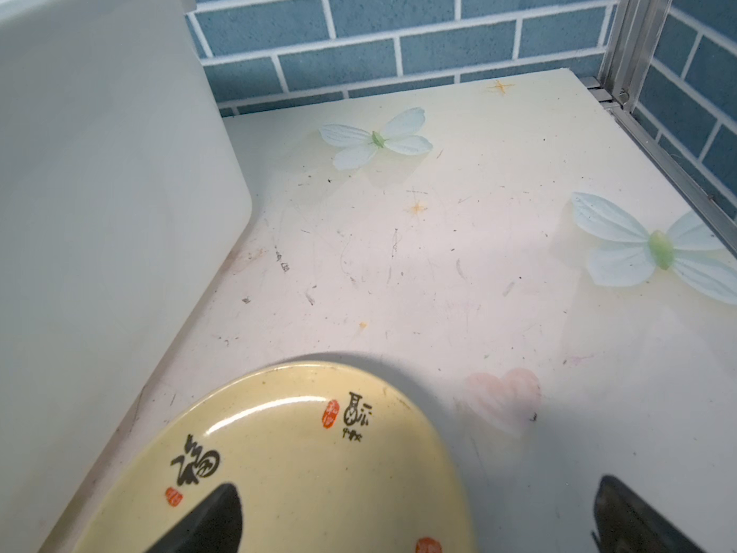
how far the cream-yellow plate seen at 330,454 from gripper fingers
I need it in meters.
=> Around 0.082 meters
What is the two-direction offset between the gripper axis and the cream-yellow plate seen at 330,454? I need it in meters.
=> 0.036 meters left, 0.049 meters down
